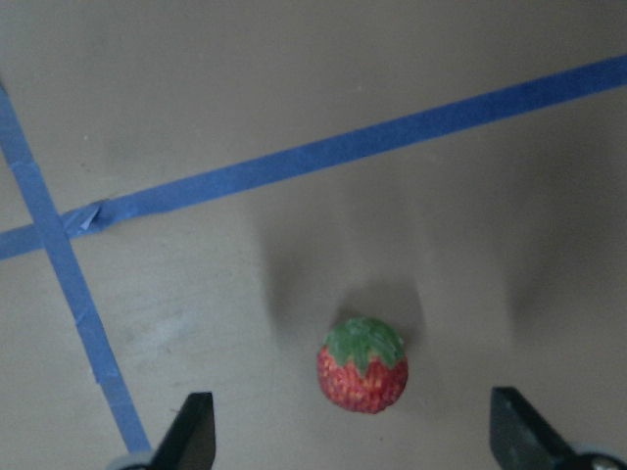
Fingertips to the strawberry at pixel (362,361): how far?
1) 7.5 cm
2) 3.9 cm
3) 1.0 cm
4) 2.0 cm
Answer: 4
